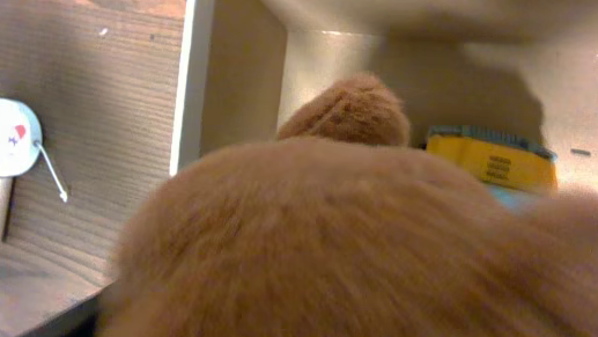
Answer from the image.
- Tell me which of the spot at 539,66 and the spot at 221,95 sits nearer to the lens.
- The spot at 221,95
- What's the distance between the spot at 83,294 and the spot at 539,66?
- 308mm
- Which sits in front relative to the camera, the spot at 496,50 or the spot at 451,147?
- The spot at 451,147
- Tell me if the spot at 83,294 is beyond 190mm from the camera.
- Yep
- Looking at this photo, what's the depth of the spot at 436,145?
- 160mm
- Give the depth of the spot at 14,81 relative to the camera.
- 254mm
